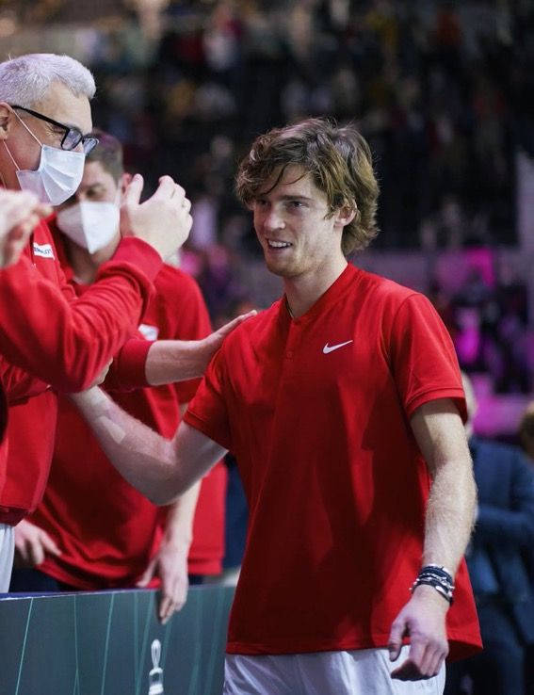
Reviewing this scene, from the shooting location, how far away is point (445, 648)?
4750 millimetres

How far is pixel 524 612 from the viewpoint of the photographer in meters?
11.2

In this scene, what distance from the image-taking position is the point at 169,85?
3287 centimetres

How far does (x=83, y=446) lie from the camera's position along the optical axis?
7.89m

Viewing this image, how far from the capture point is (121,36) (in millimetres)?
34562

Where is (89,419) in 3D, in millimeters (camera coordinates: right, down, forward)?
(-485, 196, 6602)

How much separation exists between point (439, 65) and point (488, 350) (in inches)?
286

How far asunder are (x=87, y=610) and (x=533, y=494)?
5.31 metres

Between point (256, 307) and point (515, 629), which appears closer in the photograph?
point (515, 629)

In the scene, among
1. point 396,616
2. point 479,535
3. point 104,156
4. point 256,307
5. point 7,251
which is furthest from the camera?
point 256,307

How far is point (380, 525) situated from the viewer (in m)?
5.45

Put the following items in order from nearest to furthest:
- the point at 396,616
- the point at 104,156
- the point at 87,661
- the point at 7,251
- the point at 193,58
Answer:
the point at 7,251 → the point at 396,616 → the point at 87,661 → the point at 104,156 → the point at 193,58

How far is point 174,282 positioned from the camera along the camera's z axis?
8445mm

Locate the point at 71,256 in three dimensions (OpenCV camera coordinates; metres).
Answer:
(-0.67, -0.31, 8.23)

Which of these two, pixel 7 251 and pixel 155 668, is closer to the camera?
pixel 7 251

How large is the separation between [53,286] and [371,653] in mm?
1106

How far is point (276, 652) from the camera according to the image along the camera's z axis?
550 cm

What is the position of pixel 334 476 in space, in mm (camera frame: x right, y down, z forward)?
(154, 293, 5516)

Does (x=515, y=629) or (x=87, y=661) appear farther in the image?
(x=515, y=629)

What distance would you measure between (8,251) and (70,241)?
3.81 m

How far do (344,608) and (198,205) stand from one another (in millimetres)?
22891

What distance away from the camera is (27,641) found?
5680 mm

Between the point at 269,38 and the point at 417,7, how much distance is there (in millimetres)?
2679
